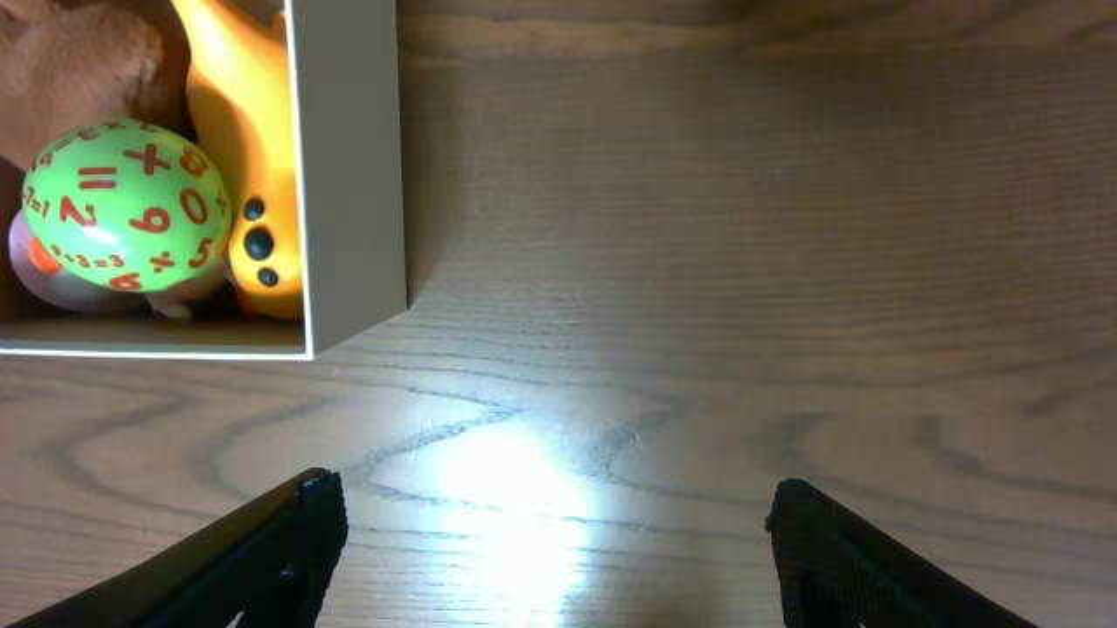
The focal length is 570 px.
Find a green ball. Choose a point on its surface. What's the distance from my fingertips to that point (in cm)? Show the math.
Where the fingertips would meet: pixel (552, 519), depth ≈ 9.5 cm
Green ball: pixel (126, 199), depth ≈ 19.6 cm
Ahead = object depth − fingertip depth = 19.6 − 9.5 = 10.1 cm
Right of the fingertips ≈ -14.9 cm
Down from the fingertips ≈ -7.4 cm
Distance = √(ahead² + right² + down²) = √(10.1² + (-14.9)² + (-7.4)²) = 19.5 cm
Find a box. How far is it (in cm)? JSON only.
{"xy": [339, 28], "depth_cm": 22.1}
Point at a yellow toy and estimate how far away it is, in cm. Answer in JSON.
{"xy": [238, 88], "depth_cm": 23.3}
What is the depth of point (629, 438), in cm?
31.0
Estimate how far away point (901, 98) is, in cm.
26.9
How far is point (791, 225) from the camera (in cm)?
28.4
